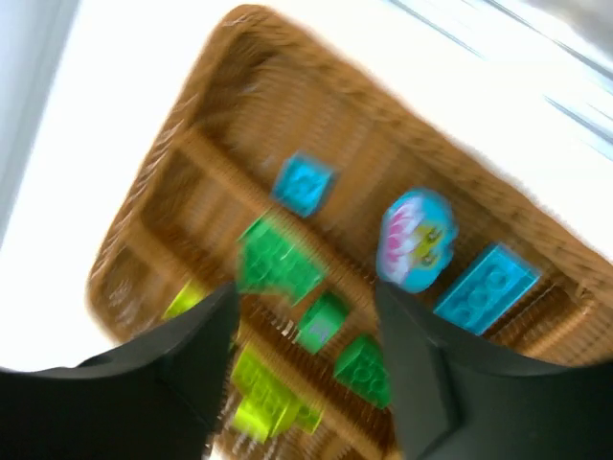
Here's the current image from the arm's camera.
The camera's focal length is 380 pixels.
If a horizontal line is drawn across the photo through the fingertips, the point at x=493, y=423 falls below it.
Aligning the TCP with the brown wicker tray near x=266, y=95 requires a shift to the left.
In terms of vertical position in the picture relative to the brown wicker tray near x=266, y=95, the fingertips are further down.
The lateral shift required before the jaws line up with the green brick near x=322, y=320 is 1.0 cm right.
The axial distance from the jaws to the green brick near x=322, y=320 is 5.1 cm.
